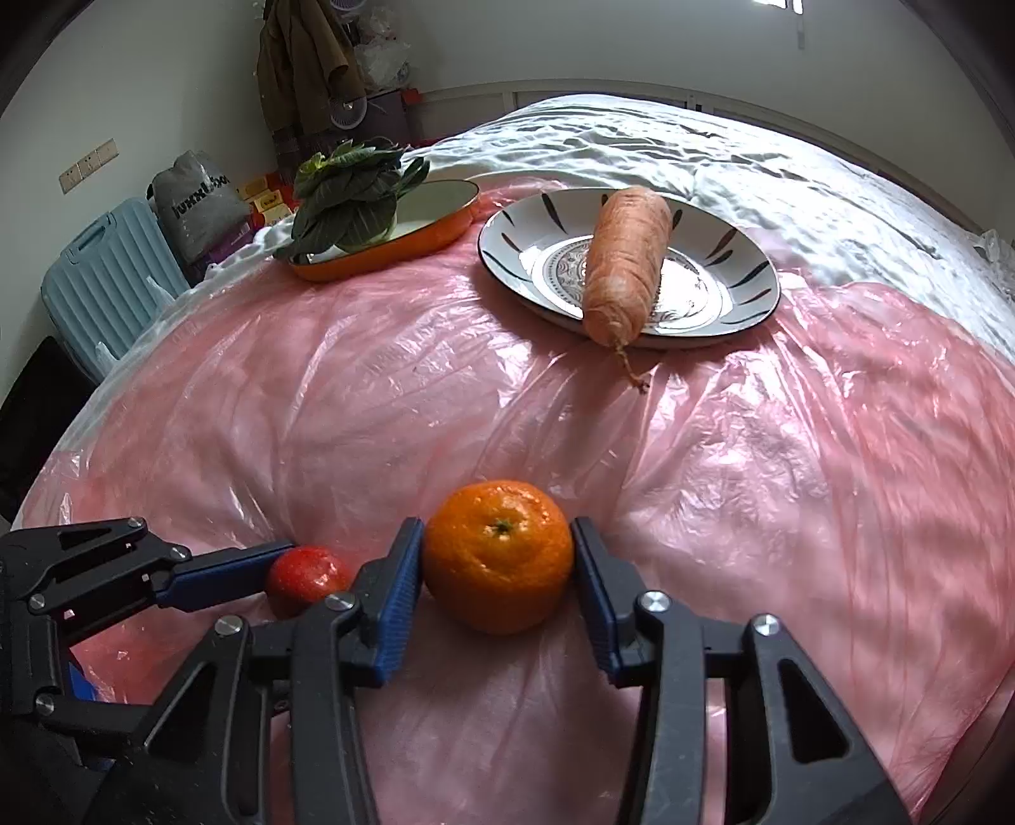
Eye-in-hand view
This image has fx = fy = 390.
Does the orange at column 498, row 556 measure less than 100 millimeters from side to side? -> yes
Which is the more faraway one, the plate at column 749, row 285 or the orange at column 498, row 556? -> the plate
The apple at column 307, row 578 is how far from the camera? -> 101 millimeters
